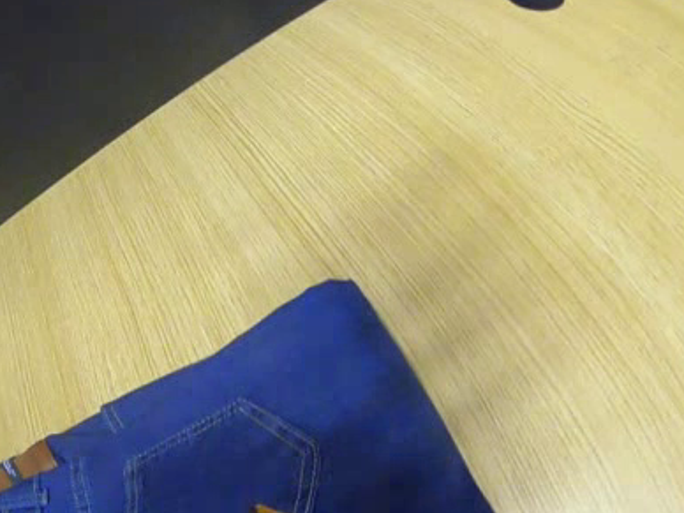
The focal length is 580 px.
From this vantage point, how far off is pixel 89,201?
49.3 centimeters from the camera.
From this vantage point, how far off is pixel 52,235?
48.7 centimeters from the camera.
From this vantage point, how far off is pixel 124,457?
32.3 centimeters from the camera.
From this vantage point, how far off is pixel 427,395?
32.0 centimeters from the camera.
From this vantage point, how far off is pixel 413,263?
37.9 centimeters from the camera.
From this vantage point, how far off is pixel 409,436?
30.0 centimeters from the camera.
